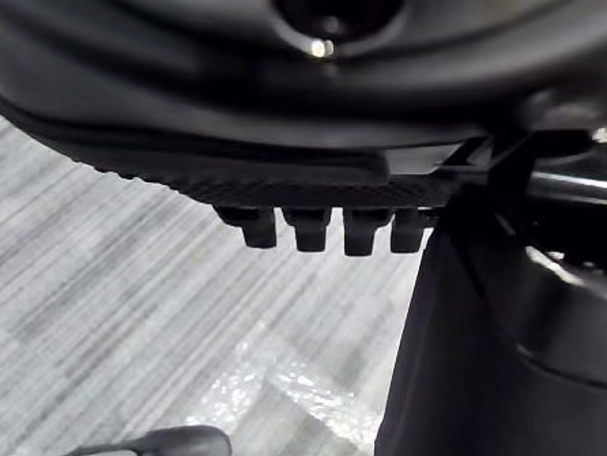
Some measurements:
camera range to the spot at pixel (445, 204) = 7.0 cm
the spot at pixel (587, 42) depth = 4.5 cm
the spot at pixel (589, 184) depth estimate = 5.3 cm
the spot at pixel (354, 242) camera range = 12.1 cm
the spot at pixel (558, 376) camera depth = 4.3 cm
